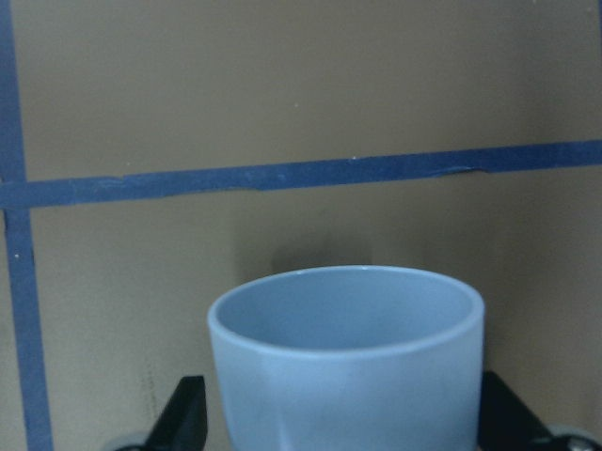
From the end effector fingertips to the cup it is 5.9 centimeters.
